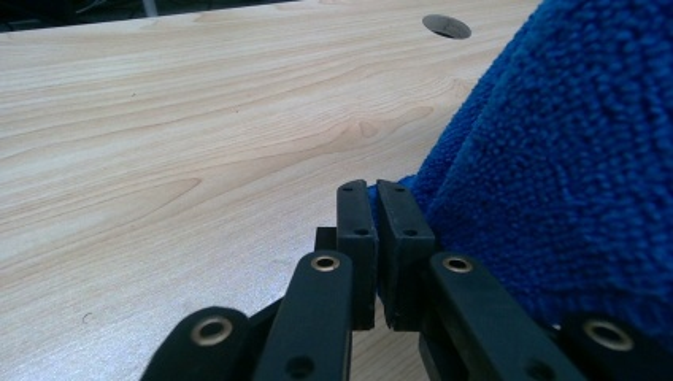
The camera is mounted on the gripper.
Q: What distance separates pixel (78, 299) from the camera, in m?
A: Around 0.131 m.
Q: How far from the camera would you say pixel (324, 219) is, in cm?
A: Around 17.1 cm.
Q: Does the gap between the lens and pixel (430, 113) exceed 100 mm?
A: Yes.
